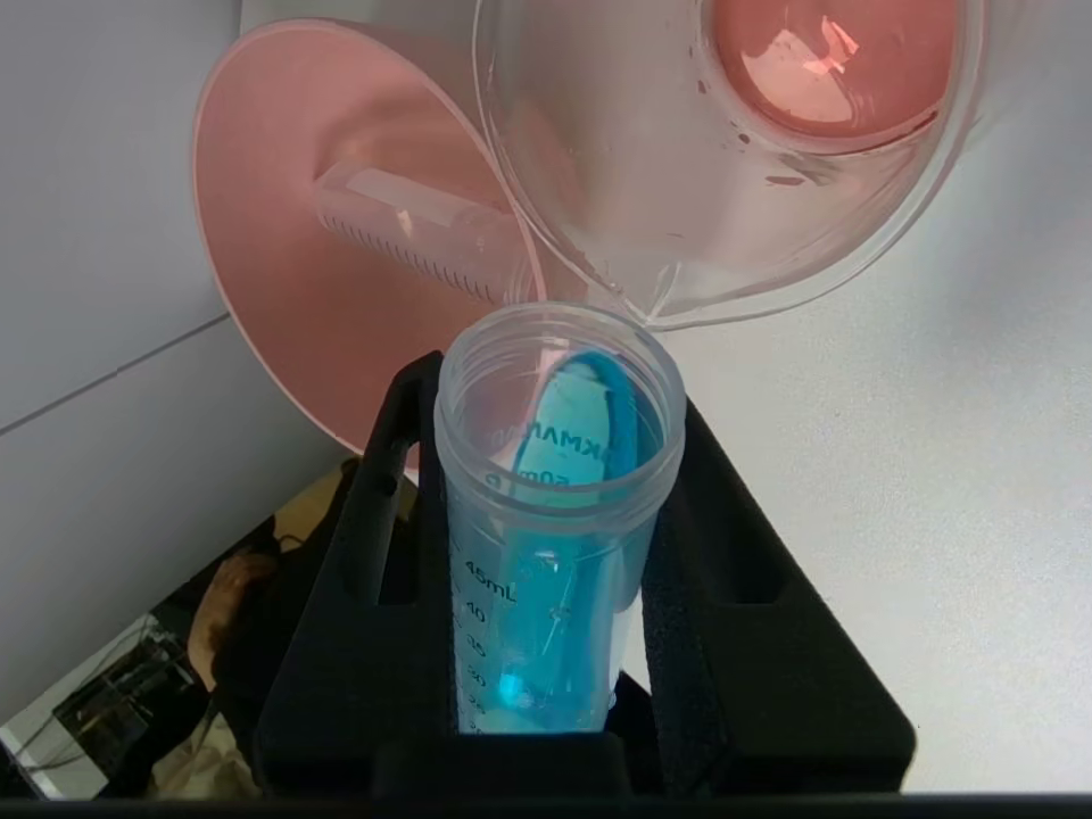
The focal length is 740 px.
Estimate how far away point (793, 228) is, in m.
0.222
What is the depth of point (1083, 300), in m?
0.187
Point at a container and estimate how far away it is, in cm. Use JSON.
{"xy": [720, 228], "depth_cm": 23.5}
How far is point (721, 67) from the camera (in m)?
0.209
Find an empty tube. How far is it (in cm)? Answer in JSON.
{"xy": [424, 232], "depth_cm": 24.2}
